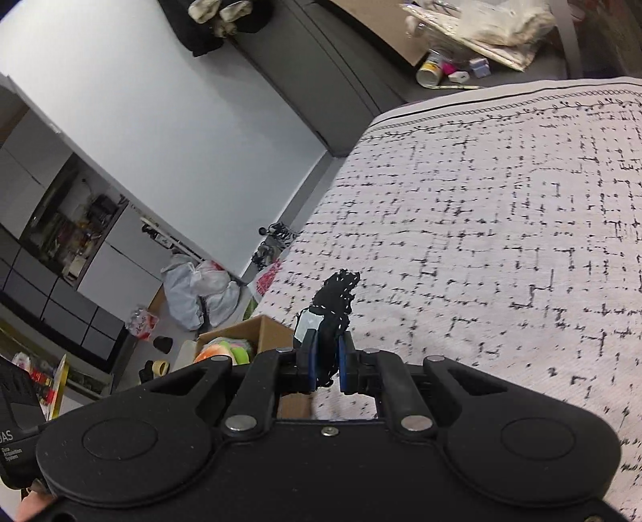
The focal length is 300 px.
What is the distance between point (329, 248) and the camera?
0.498 m

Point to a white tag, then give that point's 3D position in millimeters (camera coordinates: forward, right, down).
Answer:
(309, 323), at (151, -10, 29)

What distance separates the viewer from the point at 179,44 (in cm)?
103.3

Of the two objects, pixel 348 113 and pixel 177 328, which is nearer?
pixel 348 113

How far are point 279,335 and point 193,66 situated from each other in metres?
1.442

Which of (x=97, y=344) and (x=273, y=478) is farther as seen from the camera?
(x=97, y=344)

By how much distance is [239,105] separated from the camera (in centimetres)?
133.9

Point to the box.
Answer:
(261, 329)

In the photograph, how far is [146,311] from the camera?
208.2cm

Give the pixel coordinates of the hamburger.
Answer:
[224,349]

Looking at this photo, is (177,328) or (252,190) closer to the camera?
(252,190)

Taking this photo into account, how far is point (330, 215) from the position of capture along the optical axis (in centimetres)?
54.6

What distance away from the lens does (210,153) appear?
1.295 m

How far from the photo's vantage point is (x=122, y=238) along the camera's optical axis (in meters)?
2.026

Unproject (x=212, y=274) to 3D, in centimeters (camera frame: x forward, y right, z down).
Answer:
(141.9, -58.6, 4.8)

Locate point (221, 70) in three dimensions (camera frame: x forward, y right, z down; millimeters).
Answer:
(1228, -554, -993)

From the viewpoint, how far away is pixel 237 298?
148.6 cm

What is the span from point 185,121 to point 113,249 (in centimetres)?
145.8

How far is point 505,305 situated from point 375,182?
1.102 feet

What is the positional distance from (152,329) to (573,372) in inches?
100.68
